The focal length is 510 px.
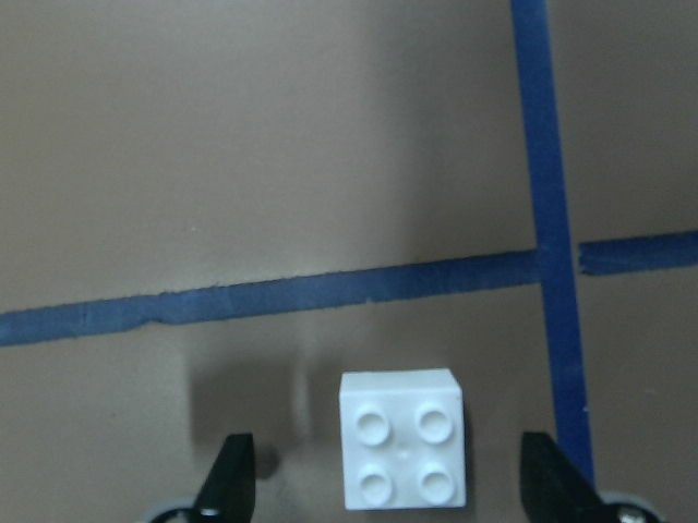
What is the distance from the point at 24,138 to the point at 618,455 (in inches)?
8.80

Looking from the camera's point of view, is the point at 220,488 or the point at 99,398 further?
the point at 99,398

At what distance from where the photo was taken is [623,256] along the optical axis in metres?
0.163

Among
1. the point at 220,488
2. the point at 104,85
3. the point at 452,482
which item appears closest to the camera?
the point at 220,488

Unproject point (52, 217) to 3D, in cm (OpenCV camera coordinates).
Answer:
(-10.0, -1.5, 16.9)

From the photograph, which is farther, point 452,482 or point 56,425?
point 56,425

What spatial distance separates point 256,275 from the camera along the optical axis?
16.7 centimetres

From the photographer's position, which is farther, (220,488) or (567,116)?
(567,116)

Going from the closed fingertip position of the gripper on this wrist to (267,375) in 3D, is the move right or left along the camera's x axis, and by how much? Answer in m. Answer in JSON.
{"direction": "left", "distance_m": 0.041}

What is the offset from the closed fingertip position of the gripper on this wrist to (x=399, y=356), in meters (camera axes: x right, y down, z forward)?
(0.003, -0.027, 0.007)

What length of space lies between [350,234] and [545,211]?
63mm

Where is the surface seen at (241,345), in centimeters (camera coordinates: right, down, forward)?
(-3.7, 2.8, 16.9)

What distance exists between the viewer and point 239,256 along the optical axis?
0.167 meters

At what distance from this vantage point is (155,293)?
0.554 feet

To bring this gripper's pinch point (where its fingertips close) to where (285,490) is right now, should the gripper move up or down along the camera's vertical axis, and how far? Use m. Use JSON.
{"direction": "down", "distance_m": 0.019}

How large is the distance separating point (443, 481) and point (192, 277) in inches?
4.00

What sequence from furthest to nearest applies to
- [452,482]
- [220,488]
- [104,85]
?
[104,85], [452,482], [220,488]

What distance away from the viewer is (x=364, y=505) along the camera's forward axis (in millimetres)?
150

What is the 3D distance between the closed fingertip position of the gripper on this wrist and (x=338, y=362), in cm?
3.1

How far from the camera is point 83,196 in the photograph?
0.168m

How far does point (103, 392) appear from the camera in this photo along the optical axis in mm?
171

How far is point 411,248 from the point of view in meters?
0.165

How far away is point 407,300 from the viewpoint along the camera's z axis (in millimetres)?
166

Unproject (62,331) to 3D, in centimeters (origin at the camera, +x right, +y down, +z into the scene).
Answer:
(-9.7, 2.3, 17.0)

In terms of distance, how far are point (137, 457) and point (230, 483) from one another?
68 millimetres

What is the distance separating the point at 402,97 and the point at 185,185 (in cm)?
7.7

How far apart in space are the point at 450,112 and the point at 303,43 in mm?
53
